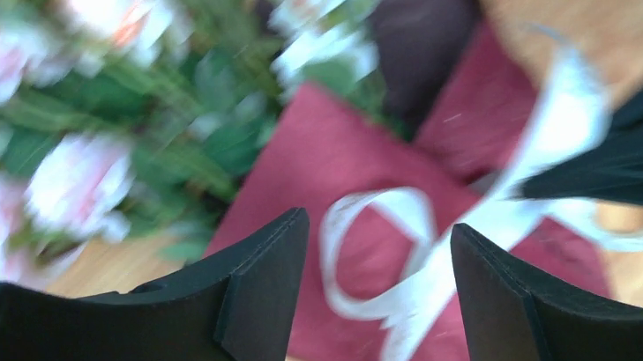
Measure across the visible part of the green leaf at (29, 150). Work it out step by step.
Physical size ~ 3.3 cm
Edges: (18, 177), (37, 132)
Size in pixels = sqrt((37 - 18)**2 + (177 - 132)**2) = 49 px
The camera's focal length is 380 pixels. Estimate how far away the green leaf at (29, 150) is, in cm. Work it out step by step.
Depth = focal length * physical size / size in pixels = 380 * 3.3 / 49 = 25.6 cm
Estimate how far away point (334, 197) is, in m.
0.259
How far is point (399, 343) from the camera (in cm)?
27.9
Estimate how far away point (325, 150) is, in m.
0.249
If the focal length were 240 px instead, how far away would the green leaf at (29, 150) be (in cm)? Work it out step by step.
Depth = focal length * physical size / size in pixels = 240 * 3.3 / 49 = 16.2 cm
